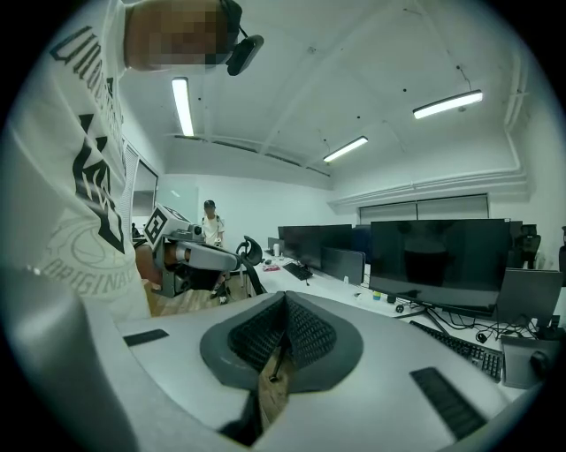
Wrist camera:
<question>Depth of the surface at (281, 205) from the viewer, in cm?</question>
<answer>About 368.7 centimeters.</answer>
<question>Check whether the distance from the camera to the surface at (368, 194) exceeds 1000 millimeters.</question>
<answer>Yes.</answer>
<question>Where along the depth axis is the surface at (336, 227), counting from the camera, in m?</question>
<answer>About 1.257 meters.</answer>
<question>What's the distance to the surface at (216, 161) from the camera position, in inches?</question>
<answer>About 117.2 inches.</answer>
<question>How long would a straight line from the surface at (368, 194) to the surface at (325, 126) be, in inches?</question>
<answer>About 82.7 inches.</answer>
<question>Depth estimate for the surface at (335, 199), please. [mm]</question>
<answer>About 4309 millimeters.</answer>
